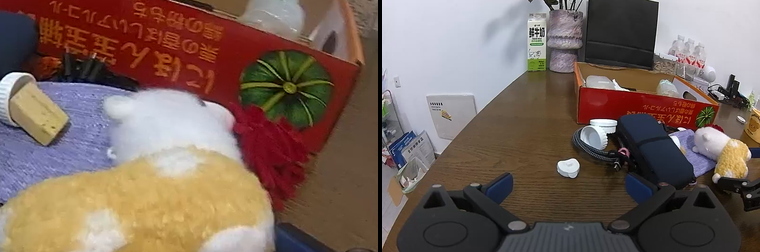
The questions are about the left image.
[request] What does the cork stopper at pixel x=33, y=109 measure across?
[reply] 1.0 inches.
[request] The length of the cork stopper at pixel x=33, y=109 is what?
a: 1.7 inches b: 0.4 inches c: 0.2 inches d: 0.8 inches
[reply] a
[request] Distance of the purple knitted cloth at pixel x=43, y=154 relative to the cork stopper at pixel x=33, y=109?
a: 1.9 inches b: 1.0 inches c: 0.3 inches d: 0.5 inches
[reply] b
